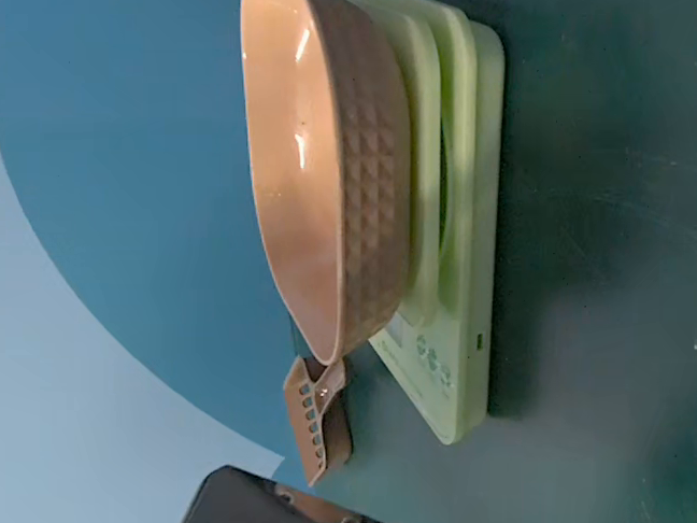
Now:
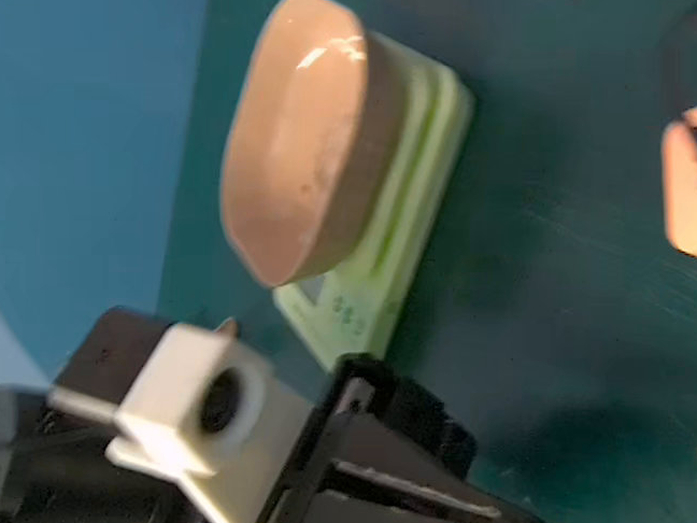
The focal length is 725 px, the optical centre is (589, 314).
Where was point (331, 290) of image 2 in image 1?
[409, 329]
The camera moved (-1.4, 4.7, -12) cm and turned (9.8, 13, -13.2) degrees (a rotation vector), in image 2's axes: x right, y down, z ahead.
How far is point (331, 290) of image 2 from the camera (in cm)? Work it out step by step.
Match in image 1: (409, 329)
Lens distortion: small
With the camera's turn undone = (409, 329) rotated by (-9.8, -13, 13.2) degrees = (204, 394)
Shift in x = 204 − 331 = -127 px
Pixels from centre = 204 − 589 = -385 px
Depth = (focal length × move right − pixels from centre × move ahead) ÷ shift = (725 × (-1.4) − (-385) × (-12)) ÷ (-127) = (-1015 − 4620) ÷ (-127) = -5635 ÷ (-127) = 44.4 cm
